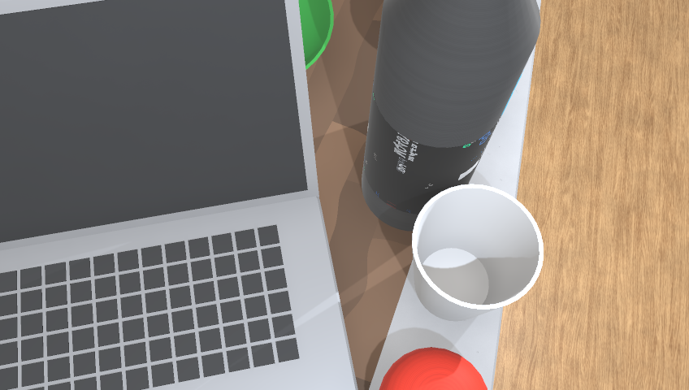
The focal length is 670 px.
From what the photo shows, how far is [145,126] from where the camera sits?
0.481 m

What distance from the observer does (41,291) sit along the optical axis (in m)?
0.526

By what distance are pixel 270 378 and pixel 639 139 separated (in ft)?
4.021

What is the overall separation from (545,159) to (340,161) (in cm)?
96.2

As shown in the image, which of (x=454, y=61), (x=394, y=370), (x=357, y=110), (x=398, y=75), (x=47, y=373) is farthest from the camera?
(x=357, y=110)

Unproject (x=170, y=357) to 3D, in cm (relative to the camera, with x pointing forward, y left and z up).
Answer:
(50.8, 13.3, -12.3)

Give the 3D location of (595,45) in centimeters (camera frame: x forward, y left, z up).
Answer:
(156.8, -59.0, 35.0)

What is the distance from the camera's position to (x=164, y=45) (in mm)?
439

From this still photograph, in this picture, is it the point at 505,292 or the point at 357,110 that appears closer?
the point at 505,292

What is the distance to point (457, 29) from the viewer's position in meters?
0.337

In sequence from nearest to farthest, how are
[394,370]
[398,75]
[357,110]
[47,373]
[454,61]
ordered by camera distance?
[454,61], [398,75], [394,370], [47,373], [357,110]

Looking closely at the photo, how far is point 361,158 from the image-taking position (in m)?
0.593

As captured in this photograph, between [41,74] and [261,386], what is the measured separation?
26.9cm

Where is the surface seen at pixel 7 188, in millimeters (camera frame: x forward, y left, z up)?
(496, 250, 5)

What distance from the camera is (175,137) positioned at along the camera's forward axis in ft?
1.618

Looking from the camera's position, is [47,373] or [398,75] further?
[47,373]

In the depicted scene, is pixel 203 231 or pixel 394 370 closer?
pixel 394 370

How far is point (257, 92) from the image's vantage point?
479 millimetres

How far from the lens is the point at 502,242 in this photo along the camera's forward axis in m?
0.513

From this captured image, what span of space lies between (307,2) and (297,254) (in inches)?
9.89

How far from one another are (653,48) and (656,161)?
11.80 inches

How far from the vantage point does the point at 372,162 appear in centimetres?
50.2

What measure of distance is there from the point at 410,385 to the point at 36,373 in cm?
28.0
